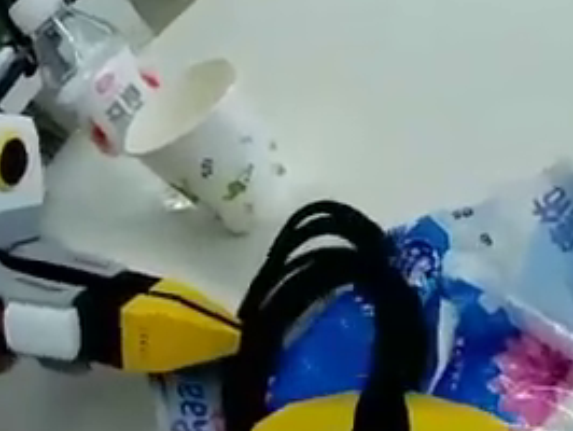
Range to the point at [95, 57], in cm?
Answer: 23.9 cm.
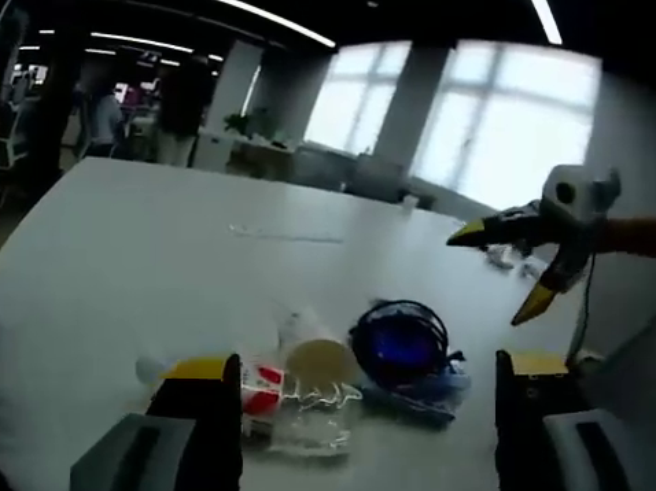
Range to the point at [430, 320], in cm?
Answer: 34.0 cm.
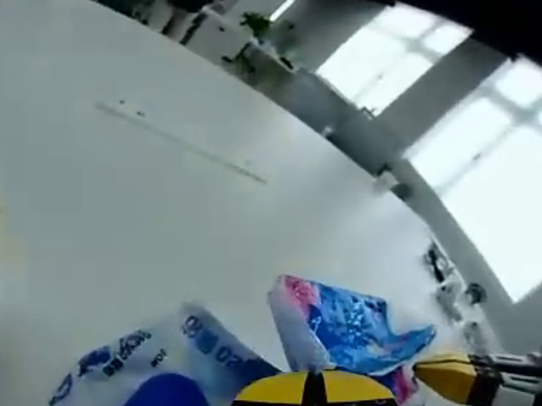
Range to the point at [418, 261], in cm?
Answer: 87.8 cm.
